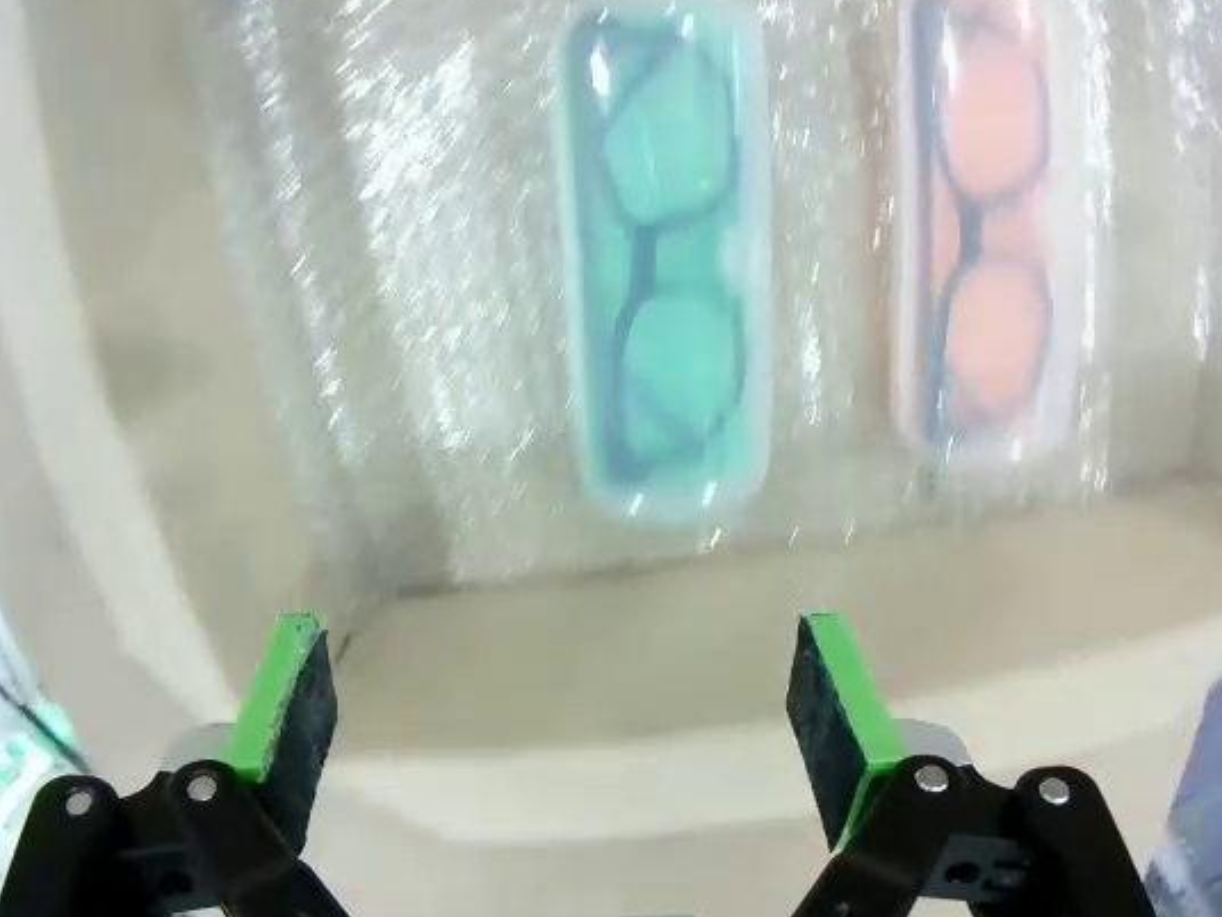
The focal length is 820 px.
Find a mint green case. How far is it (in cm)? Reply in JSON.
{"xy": [662, 87], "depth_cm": 23.1}
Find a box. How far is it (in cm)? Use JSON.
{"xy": [566, 749], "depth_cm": 22.1}
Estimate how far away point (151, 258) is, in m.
0.187
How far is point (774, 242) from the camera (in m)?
0.250
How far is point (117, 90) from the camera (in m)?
0.171
